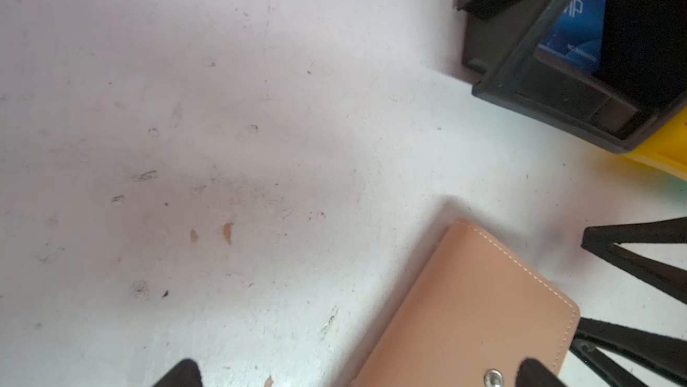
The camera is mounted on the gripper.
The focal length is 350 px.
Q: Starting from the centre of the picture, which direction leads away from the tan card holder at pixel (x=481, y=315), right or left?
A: left
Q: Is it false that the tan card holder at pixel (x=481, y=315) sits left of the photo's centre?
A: yes
